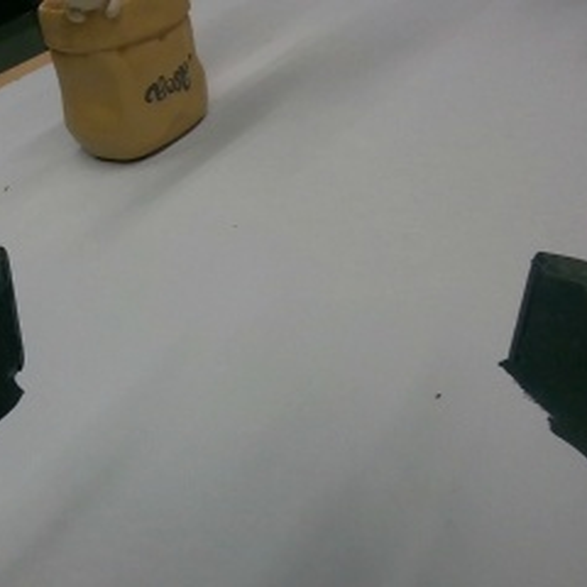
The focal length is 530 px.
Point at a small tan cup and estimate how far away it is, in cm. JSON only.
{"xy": [130, 74], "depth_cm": 26.4}
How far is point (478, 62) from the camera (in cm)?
31.4
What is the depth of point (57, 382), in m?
0.188
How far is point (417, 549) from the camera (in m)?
0.130
